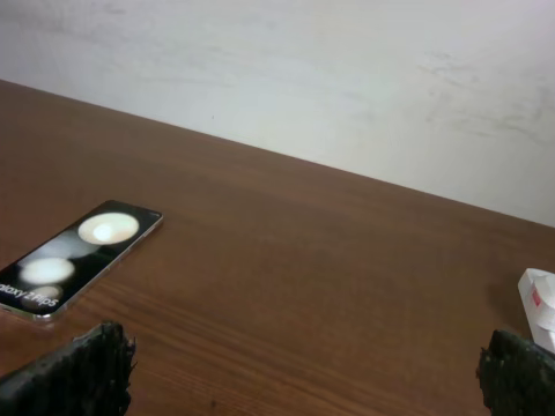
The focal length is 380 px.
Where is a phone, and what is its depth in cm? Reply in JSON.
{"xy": [39, 283], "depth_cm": 30.5}
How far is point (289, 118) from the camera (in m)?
0.616
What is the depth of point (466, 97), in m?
0.532
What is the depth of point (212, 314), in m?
0.315
